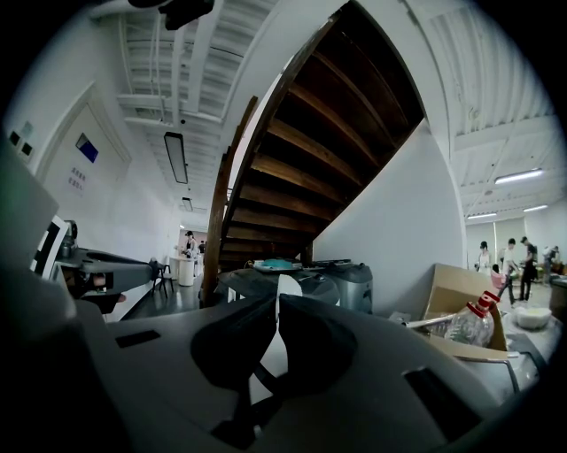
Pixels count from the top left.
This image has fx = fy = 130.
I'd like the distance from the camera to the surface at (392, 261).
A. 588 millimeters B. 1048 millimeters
B

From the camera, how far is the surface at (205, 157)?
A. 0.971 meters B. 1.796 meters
B

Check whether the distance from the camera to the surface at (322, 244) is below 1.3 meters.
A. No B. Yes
A

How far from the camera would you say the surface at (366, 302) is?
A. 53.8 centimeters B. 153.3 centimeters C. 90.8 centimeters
C

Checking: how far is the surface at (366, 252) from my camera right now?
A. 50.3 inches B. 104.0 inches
A

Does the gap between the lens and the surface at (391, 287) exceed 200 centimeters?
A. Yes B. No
B

